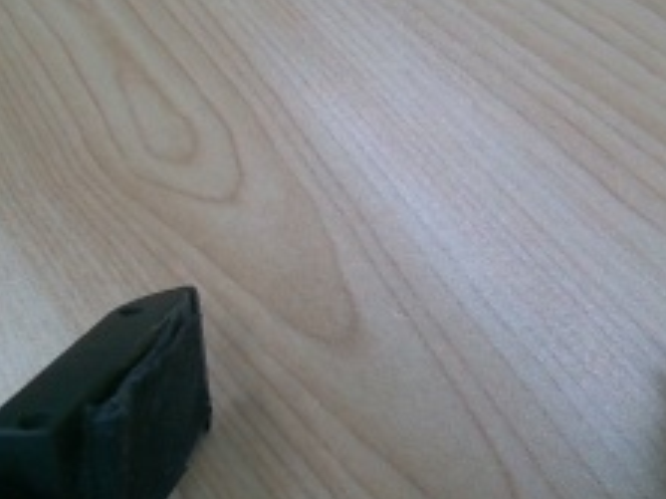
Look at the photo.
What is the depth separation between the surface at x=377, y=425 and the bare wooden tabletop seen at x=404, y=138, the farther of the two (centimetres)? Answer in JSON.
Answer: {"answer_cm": 2.9}
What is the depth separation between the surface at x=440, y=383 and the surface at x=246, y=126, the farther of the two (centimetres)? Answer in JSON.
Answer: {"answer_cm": 3.2}
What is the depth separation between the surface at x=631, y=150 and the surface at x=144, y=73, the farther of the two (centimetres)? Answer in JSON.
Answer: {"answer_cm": 2.2}
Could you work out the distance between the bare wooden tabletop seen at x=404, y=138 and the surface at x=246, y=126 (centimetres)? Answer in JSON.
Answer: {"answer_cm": 3.2}
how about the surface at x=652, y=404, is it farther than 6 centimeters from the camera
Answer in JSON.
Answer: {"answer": true}
